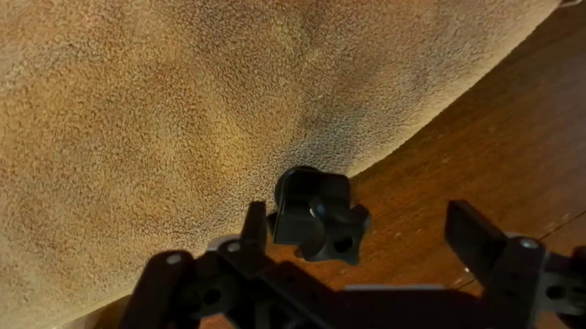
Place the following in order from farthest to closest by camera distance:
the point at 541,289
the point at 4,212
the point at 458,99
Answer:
the point at 458,99, the point at 4,212, the point at 541,289

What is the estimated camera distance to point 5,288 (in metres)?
0.250

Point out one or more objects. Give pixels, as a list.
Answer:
- black clamp (313,214)

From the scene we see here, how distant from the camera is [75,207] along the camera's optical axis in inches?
9.63

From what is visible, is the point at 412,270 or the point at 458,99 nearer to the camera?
the point at 458,99

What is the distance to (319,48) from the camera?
25.8cm

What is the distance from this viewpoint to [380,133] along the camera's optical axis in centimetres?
28.2

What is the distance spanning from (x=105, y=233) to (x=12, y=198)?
64 mm

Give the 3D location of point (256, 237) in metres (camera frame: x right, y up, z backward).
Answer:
(-0.015, -0.026, -0.125)

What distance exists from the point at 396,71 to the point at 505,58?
0.111m

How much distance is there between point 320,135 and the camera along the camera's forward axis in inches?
10.79

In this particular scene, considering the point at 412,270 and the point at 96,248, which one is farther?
the point at 412,270

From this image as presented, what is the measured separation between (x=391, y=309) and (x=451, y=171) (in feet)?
0.856

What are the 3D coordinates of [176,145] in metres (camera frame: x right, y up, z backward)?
(-0.088, 0.016, -0.249)

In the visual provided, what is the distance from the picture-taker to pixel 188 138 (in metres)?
0.250

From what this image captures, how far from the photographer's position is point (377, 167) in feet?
0.980

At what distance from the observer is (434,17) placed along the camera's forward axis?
0.889ft

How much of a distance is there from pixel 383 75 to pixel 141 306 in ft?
0.802
